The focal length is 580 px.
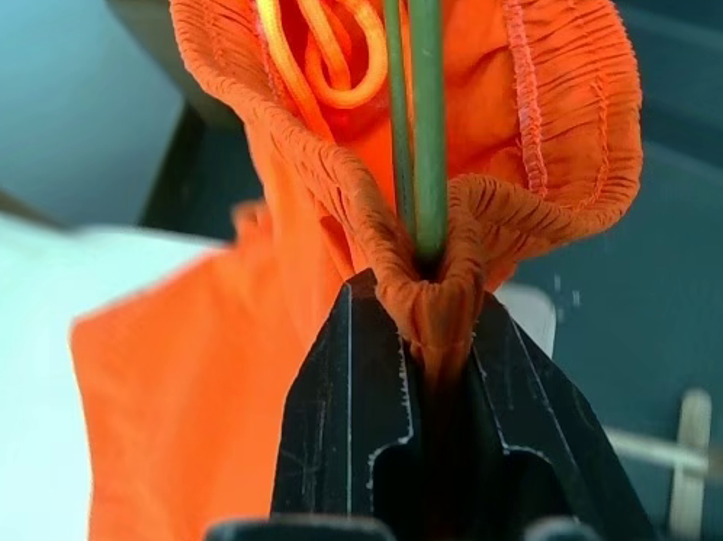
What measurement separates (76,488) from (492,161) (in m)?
0.297

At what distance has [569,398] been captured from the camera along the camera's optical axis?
6.6 cm

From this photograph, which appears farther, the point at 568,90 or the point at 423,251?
the point at 568,90

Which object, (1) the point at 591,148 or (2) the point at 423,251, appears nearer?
(2) the point at 423,251

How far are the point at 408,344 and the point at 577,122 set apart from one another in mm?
85

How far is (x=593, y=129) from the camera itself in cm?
12.6

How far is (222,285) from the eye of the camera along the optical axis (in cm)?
33.0

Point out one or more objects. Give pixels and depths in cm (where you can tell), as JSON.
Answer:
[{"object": "thin greenish wire", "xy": [423, 83]}, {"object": "orange drawstring bow", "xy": [320, 18], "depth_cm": 13.9}]

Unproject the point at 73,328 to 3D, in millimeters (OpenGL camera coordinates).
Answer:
(-163, -33, -327)

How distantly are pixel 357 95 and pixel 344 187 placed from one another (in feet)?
0.210

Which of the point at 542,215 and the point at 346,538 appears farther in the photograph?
the point at 542,215

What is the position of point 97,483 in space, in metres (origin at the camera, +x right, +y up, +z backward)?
(-0.138, -0.112, -0.305)

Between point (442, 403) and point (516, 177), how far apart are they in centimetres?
7.7

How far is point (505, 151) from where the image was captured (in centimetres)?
13.7

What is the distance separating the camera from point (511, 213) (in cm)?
8.8

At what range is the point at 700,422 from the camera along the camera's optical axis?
881 mm

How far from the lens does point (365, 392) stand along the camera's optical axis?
2.48 inches

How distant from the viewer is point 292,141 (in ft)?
0.318
